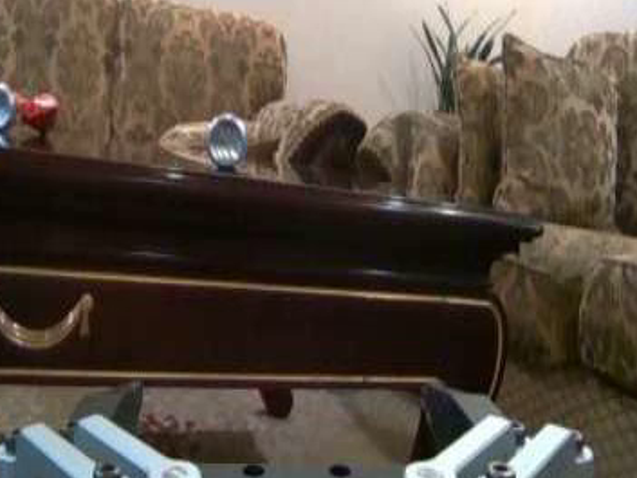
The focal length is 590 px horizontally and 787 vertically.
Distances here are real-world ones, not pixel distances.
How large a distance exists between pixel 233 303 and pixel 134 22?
1891mm

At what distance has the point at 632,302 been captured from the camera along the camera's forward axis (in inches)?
46.04

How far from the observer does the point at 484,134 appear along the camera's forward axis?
6.003 ft

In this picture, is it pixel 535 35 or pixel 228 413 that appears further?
pixel 535 35

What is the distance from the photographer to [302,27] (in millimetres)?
2973

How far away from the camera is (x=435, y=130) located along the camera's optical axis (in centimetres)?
186.7

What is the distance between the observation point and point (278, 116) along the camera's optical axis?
2.25 meters

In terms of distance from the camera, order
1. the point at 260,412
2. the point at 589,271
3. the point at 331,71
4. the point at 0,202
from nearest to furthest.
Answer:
the point at 0,202 → the point at 589,271 → the point at 260,412 → the point at 331,71

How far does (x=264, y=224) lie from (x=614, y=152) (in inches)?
57.24

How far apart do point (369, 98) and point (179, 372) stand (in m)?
2.54

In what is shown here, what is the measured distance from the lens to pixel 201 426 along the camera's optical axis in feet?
4.84

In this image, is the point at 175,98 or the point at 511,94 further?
the point at 175,98

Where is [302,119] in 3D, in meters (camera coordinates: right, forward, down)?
(-0.063, 2.042, -0.315)

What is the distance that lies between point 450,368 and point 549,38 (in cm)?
275.1

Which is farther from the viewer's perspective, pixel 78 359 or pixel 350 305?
pixel 350 305

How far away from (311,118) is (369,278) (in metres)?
1.23

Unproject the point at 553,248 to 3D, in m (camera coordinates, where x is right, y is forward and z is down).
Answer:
(0.525, 1.391, 0.012)

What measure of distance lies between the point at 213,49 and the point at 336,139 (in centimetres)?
74.4

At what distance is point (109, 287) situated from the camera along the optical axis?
2.283 feet

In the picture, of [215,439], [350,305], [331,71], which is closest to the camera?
[350,305]

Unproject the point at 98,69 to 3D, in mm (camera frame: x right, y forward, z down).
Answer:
(-910, 2303, -526)

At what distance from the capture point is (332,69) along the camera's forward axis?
3.06m

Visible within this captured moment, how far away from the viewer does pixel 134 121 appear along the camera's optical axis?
229.2 centimetres
